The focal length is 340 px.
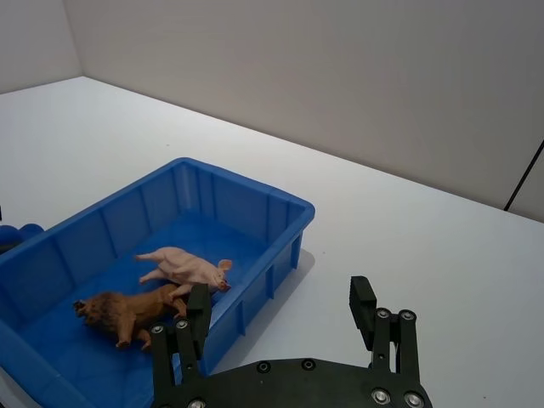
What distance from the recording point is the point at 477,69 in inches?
15.63

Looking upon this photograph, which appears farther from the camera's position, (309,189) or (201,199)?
(309,189)

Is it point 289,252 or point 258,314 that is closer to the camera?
point 258,314

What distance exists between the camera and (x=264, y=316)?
305 millimetres

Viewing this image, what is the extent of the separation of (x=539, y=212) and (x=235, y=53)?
507 millimetres

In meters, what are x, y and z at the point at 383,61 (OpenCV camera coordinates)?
(0.155, -0.195, 0.454)

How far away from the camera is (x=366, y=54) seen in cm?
46.2

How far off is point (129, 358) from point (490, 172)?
471 mm

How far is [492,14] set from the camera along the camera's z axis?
36.6cm

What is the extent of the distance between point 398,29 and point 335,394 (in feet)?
1.485

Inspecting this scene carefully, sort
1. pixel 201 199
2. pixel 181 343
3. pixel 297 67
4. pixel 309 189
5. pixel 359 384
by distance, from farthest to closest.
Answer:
pixel 297 67, pixel 309 189, pixel 201 199, pixel 181 343, pixel 359 384

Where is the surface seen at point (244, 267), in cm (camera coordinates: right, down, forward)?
(-2.7, 6.6, 34.9)

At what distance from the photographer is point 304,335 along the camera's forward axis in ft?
0.958

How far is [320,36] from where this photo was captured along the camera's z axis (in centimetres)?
48.7

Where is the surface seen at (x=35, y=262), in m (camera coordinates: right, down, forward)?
(-0.194, 0.048, 0.274)

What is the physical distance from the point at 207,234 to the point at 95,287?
0.125m

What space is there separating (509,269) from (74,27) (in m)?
0.936

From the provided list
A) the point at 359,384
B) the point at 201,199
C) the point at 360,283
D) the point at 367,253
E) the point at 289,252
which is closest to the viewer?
the point at 359,384

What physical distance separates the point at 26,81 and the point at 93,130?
30.4 cm

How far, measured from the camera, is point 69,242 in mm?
295

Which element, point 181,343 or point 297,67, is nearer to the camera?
point 181,343

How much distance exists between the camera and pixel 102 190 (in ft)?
1.508

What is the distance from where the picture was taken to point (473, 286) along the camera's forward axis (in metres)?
0.342
